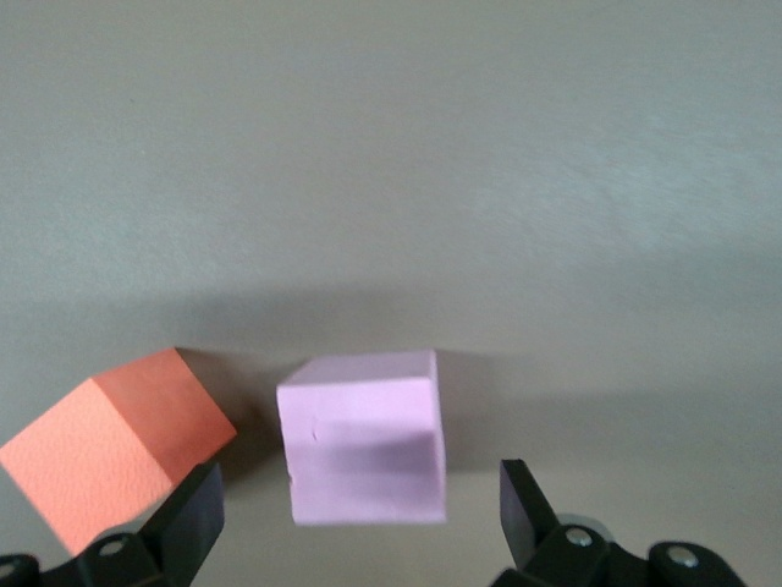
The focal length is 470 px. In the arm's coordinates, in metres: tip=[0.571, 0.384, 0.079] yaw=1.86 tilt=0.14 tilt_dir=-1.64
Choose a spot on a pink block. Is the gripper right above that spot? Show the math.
Pink block: pixel (363, 446)
Where the gripper would land: (374, 439)
Gap right in the picture ≈ -0.005 m
Gap up in the picture ≈ -0.004 m
Picture right, in the arm's axes = (cos(yaw), sin(yaw)) = (cos(1.86), sin(1.86)) = (-0.285, 0.958)
Picture up, in the arm's axes = (-sin(yaw), cos(yaw)) = (-0.958, -0.285)
Move = gap right × picture right + gap up × picture up = -0.005 × (-0.285, 0.958) + (-0.004) × (-0.958, -0.285) = (0.005, -0.004) m
New position = tip + move = (0.571, 0.384) + (0.005, -0.004) = (0.576, 0.380) m
Distance to move = √(0.005² + (-0.004)²) = 0.006 m
Lined up (within 0.02 m)? 0.006 < 0.02, so yes
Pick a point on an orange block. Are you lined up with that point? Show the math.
Orange block: pixel (117, 454)
Where the gripper would land: (374, 439)
Gap right in the picture ≈ -0.109 m
Gap up in the picture ≈ -0.007 m
Picture right, in the arm's axes = (cos(yaw), sin(yaw)) = (cos(1.86), sin(1.86)) = (-0.285, 0.958)
Picture up, in the arm's axes = (-sin(yaw), cos(yaw)) = (-0.958, -0.285)
Move = gap right × picture right + gap up × picture up = -0.109 × (-0.285, 0.958) + (-0.007) × (-0.958, -0.285) = (0.038, -0.102) m
New position = tip + move = (0.571, 0.384) + (0.038, -0.102) = (0.609, 0.282) m
Distance to move = √(0.038² + (-0.102)²) = 0.109 m
Lined up (within 0.02 m)? 0.109 ≥ 0.02, so no
